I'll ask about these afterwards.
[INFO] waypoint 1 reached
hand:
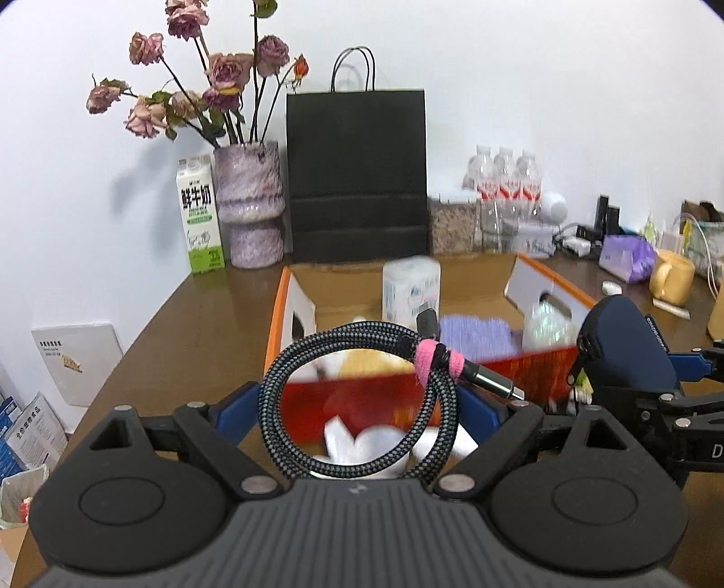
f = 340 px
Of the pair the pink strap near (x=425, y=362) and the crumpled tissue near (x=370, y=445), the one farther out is the crumpled tissue.
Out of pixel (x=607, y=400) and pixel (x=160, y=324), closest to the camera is pixel (x=607, y=400).
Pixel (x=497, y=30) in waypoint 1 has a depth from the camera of 55cm.
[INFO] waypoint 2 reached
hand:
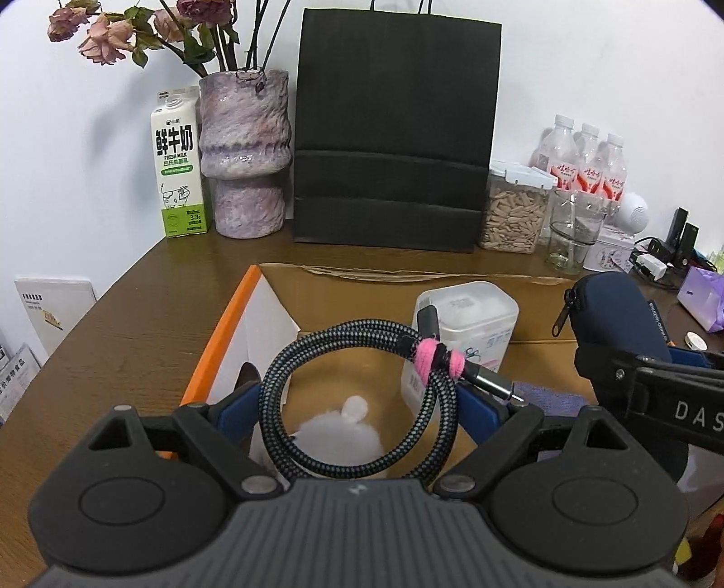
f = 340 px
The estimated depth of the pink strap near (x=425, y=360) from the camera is 15cm.
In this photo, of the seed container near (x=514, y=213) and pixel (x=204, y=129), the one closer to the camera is pixel (x=204, y=129).
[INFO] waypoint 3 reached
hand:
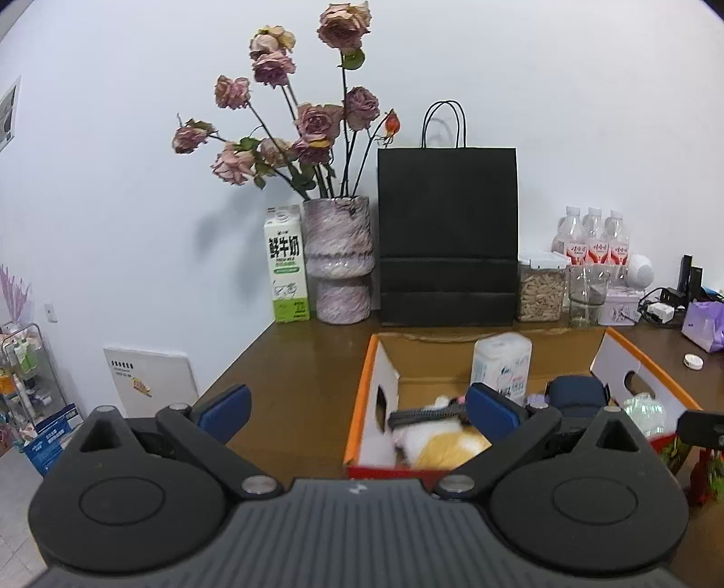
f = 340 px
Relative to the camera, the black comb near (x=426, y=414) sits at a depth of 28cm.
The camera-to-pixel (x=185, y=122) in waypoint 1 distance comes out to 48cm.
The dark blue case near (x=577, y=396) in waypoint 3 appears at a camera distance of 30cm.
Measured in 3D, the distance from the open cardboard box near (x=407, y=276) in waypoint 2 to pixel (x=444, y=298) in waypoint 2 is 6cm.
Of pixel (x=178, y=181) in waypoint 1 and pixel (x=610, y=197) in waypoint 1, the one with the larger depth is pixel (x=610, y=197) in waypoint 1.
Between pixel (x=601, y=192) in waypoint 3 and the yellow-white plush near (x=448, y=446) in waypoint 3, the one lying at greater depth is pixel (x=601, y=192) in waypoint 3.
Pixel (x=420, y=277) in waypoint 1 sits 37cm from the camera.
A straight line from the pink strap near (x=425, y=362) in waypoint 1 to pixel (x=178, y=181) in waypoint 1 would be 62cm long.
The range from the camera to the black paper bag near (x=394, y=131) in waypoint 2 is 39cm.
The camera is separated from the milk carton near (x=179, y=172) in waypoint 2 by 43cm.
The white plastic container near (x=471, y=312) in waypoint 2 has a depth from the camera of 19cm.
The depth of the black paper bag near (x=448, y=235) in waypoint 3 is 59cm.
